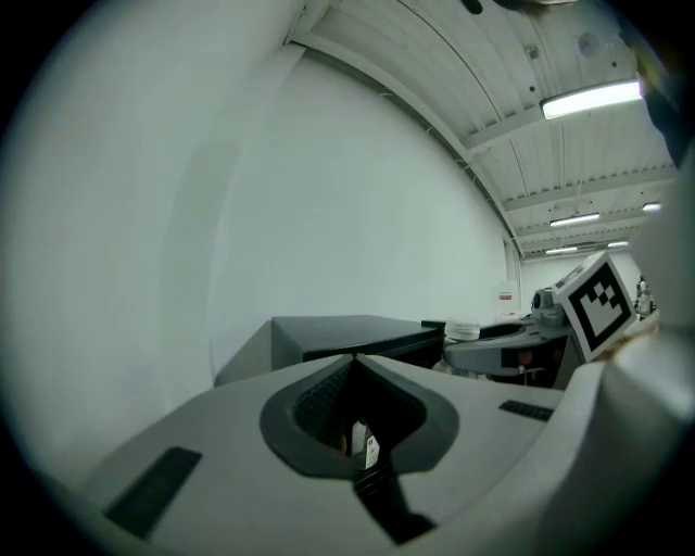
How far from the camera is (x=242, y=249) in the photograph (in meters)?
0.444

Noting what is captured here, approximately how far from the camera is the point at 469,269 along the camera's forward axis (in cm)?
133.2

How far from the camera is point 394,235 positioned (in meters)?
0.802

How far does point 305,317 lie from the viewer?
0.503 meters

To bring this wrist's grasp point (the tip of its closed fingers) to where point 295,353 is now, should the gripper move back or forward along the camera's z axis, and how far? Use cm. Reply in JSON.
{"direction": "forward", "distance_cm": 10.1}

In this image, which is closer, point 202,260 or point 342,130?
point 202,260

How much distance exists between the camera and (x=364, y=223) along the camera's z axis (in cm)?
70.4

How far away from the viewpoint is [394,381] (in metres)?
0.069

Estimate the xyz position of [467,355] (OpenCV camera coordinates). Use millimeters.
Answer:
(114, 78, 130)

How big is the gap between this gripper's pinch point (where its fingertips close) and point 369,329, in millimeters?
251

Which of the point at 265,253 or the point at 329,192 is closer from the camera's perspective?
the point at 265,253

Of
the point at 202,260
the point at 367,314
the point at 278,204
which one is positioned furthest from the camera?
the point at 367,314

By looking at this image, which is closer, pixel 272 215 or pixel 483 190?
pixel 272 215

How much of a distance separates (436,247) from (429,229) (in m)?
0.125

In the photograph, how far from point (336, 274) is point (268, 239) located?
0.877ft

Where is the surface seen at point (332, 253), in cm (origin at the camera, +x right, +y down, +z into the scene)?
(-6.6, -8.1, 61.3)

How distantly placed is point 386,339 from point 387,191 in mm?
787

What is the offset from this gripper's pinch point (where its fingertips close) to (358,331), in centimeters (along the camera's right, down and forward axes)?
(0.9, 6.1, 20.9)

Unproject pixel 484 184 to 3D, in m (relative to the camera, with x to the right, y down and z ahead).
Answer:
(1.933, -1.310, 1.783)

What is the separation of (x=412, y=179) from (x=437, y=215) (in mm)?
319

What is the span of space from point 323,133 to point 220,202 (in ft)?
1.881

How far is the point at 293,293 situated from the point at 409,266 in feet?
1.999

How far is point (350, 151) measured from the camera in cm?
69.6

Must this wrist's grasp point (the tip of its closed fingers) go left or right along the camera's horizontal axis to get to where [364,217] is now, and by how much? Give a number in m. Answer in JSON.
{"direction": "right", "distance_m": 0.055}

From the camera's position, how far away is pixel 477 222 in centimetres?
163.7

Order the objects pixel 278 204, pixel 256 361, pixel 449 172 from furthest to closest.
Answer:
pixel 449 172
pixel 278 204
pixel 256 361

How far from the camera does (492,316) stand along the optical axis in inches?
68.85
